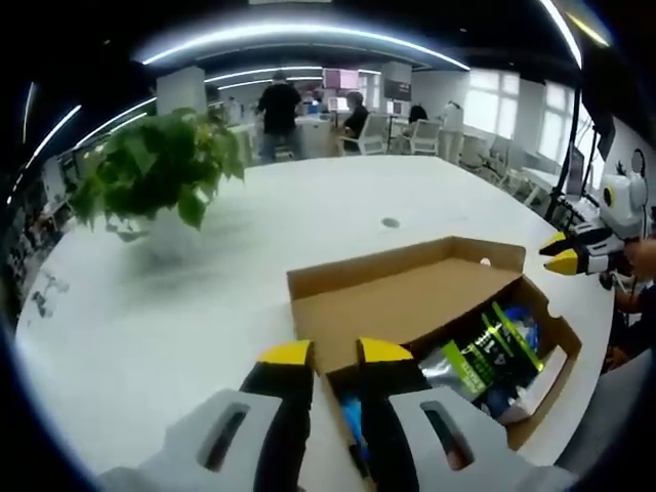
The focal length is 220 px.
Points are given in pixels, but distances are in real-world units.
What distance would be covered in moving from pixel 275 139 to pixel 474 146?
4065 mm

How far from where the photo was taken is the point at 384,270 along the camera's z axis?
319 millimetres

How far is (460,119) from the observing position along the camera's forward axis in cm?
310.0

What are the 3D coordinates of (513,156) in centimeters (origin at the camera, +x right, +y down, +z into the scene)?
(359.9, -178.8, 302.0)

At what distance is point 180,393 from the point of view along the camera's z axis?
6.59 inches

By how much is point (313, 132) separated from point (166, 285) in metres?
2.813

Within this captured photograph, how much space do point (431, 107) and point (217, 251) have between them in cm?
632.9

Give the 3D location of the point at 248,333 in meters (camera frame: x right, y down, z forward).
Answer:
(-0.117, 0.119, 0.256)

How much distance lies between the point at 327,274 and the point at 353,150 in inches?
97.15

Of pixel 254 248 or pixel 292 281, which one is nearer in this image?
pixel 292 281

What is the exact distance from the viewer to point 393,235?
44.3cm

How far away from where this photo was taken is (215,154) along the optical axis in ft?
1.085

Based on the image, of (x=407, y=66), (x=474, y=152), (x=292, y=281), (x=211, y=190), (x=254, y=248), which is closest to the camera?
(x=292, y=281)

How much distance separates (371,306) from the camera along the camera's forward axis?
0.783ft

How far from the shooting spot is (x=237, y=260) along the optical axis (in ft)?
1.219

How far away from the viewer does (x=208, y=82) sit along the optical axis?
3.593 meters

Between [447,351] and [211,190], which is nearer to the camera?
[447,351]
